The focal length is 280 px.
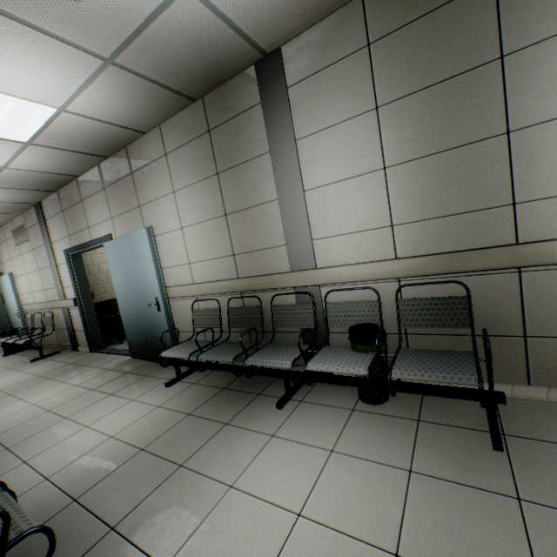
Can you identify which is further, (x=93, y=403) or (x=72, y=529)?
(x=93, y=403)

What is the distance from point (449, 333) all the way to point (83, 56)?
3.81 metres

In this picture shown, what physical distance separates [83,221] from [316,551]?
5.80 metres

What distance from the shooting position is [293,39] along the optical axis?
8.37ft

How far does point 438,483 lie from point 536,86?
2.53 metres

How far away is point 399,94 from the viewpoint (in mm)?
2205

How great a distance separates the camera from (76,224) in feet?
17.3

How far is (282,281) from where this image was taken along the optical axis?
3.03m

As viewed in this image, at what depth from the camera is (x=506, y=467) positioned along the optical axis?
1584mm

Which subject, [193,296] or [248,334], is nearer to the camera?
[248,334]

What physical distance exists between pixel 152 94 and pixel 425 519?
4.09 meters

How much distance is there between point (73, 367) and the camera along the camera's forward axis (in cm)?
502

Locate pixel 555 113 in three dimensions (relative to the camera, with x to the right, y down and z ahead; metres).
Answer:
(1.77, -1.06, 1.78)

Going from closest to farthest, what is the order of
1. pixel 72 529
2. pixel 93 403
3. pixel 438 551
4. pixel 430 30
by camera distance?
pixel 438 551 < pixel 72 529 < pixel 430 30 < pixel 93 403

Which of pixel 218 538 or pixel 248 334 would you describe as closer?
pixel 218 538

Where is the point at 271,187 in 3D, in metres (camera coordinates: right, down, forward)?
(-0.07, -0.96, 2.95)

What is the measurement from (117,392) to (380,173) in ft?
13.0

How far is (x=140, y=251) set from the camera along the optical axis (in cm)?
402

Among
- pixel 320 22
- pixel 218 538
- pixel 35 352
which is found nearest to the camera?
pixel 218 538

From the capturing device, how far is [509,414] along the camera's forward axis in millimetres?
1984

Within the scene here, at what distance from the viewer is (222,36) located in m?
2.36

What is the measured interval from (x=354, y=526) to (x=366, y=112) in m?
2.84

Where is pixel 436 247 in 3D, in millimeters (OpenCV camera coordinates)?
(1284, -251, 2264)
